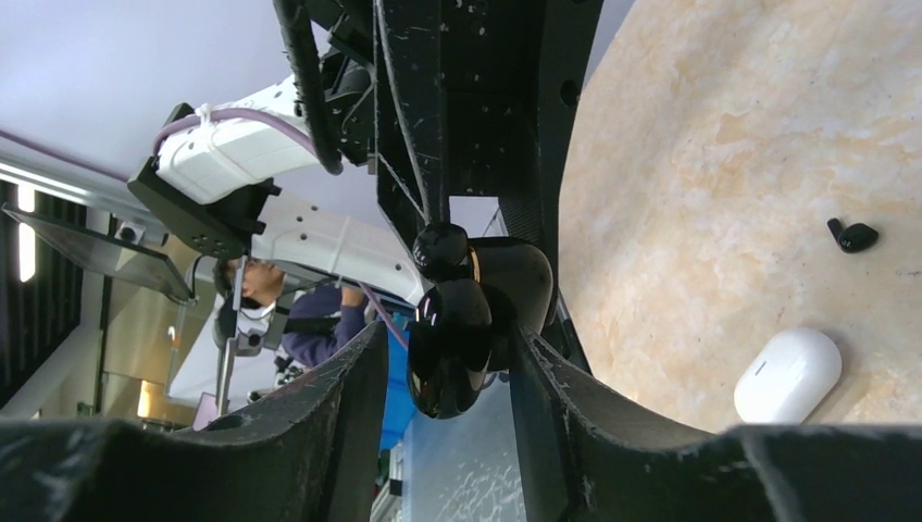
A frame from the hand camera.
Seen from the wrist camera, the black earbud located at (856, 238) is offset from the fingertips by 22.7 centimeters right.
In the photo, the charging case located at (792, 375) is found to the right of the gripper.
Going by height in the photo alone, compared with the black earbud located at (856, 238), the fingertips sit lower.
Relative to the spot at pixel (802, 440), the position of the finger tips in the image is higher.
